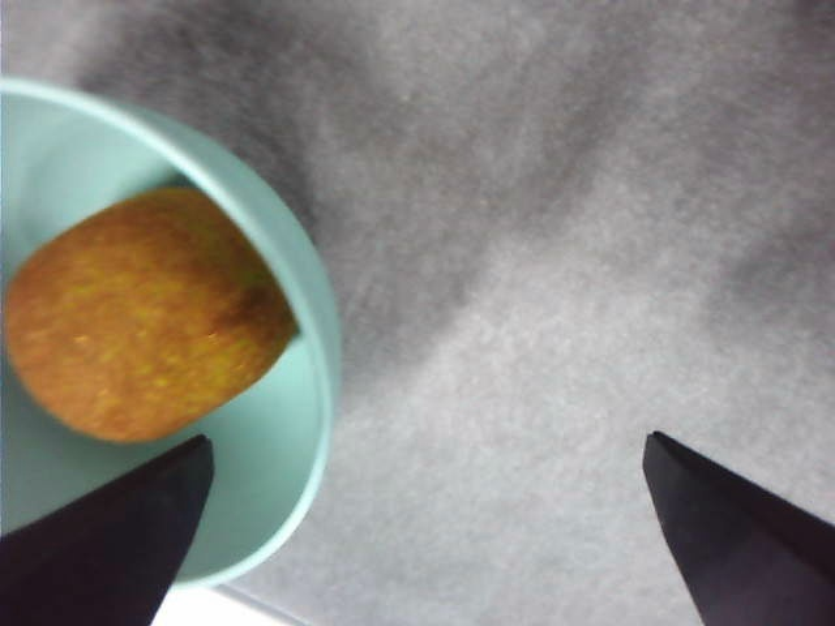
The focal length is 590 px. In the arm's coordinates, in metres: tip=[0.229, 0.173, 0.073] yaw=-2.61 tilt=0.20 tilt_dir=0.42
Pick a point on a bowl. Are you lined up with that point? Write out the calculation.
Bowl: at (80, 150)
Spot straight below the gripper: (465, 354)
Offset right in the picture: about -0.092 m
Offset up in the picture: about 0.056 m
Picture right, in the arm's axes = (cos(yaw), sin(yaw)) = (cos(-2.61), sin(-2.61)) = (-0.862, -0.507)
Picture up, in the arm's axes = (-sin(yaw), cos(yaw)) = (0.507, -0.862)
Move = offset right * picture right + offset up * picture up = -0.092 * (-0.862, -0.507) + 0.056 * (0.507, -0.862) = (0.108, -0.002) m
Target = tip + move = (0.229, 0.173) + (0.108, -0.002) = (0.337, 0.171) m
Length of the move = sqrt(0.108^2 + (-0.002)^2) = 0.108 m
Lined up (within 0.02 m)? 0.108 >= 0.02, so no
